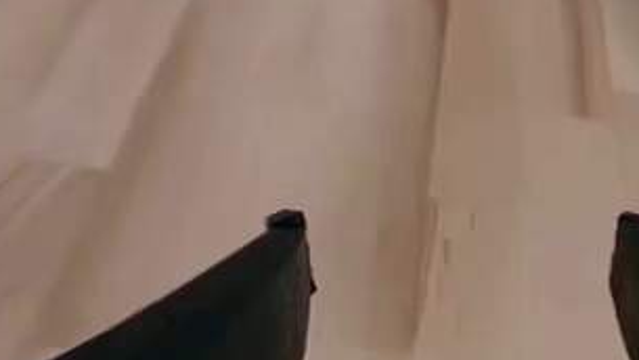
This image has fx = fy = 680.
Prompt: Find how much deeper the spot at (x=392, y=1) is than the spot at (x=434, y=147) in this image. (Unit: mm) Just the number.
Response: 57

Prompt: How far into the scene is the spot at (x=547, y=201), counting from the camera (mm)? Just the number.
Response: 304

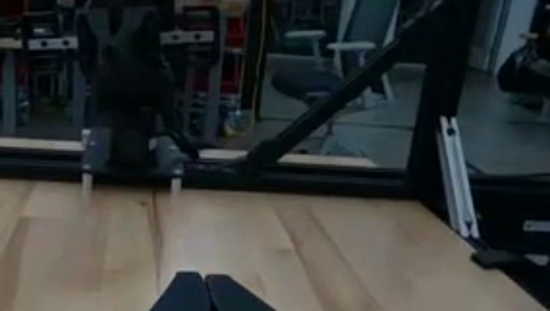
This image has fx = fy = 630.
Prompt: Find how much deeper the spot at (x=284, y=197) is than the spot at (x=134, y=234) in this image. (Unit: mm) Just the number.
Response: 169

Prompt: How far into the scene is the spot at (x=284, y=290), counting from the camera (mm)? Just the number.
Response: 550

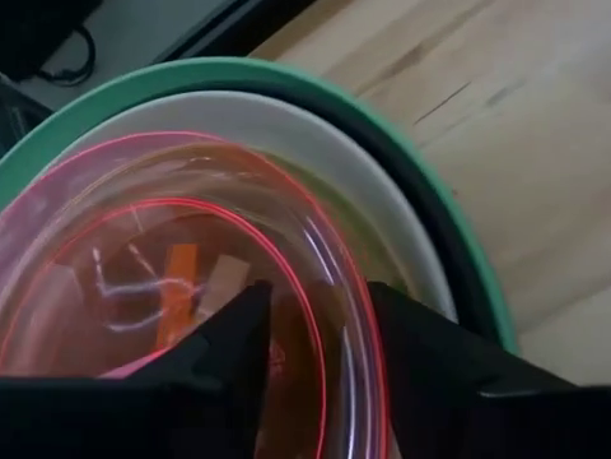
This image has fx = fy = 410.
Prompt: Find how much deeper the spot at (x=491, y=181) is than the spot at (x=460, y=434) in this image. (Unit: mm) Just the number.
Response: 92

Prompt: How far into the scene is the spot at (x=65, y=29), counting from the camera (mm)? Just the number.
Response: 1834

